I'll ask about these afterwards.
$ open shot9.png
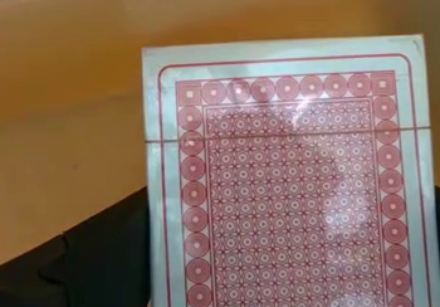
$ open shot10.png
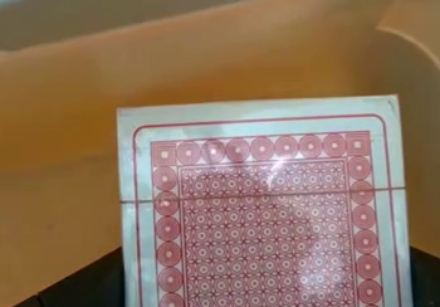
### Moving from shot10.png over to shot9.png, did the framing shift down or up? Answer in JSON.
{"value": "down"}

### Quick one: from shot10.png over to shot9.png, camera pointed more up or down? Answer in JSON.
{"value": "down"}

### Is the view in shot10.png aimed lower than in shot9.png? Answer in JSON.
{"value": "no"}

